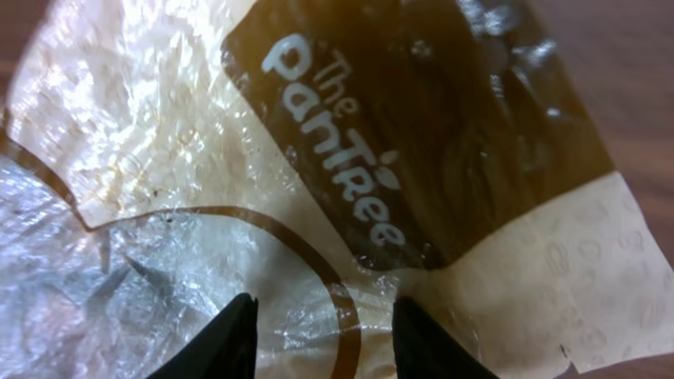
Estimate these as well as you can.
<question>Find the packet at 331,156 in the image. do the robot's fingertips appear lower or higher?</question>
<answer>Lower.</answer>
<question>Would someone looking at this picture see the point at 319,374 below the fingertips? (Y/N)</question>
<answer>Y.</answer>
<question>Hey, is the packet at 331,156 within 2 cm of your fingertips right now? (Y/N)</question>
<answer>N.</answer>
